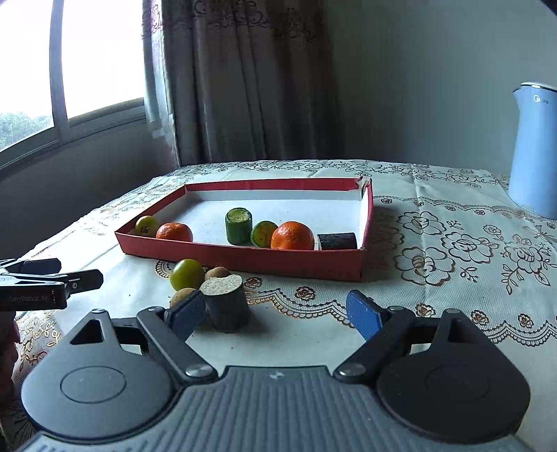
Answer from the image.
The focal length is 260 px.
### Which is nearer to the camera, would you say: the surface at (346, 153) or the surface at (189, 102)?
surface at (189, 102)

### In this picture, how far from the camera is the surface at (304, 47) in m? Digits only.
1.014

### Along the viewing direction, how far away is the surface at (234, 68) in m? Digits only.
0.829

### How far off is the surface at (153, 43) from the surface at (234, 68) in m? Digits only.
0.331

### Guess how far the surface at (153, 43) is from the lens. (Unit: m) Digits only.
0.677

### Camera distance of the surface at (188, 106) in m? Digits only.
0.779

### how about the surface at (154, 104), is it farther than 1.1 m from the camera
No

